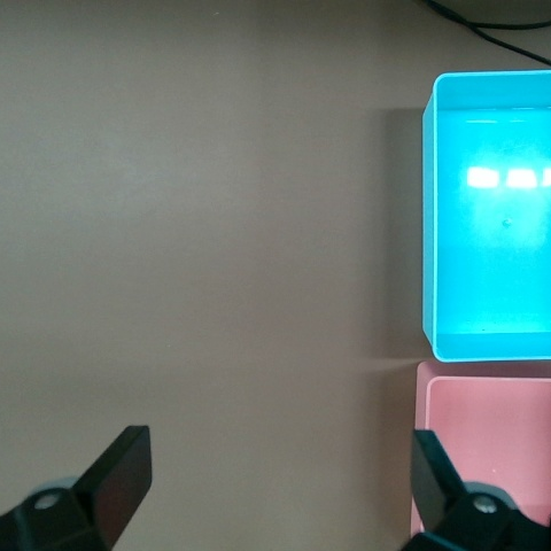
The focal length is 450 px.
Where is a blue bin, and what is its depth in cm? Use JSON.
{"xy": [538, 157], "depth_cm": 58.4}
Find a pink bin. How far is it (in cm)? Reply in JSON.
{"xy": [546, 436], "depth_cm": 61.4}
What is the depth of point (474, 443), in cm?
61.8
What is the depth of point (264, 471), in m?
0.631
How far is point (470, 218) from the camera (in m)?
0.593
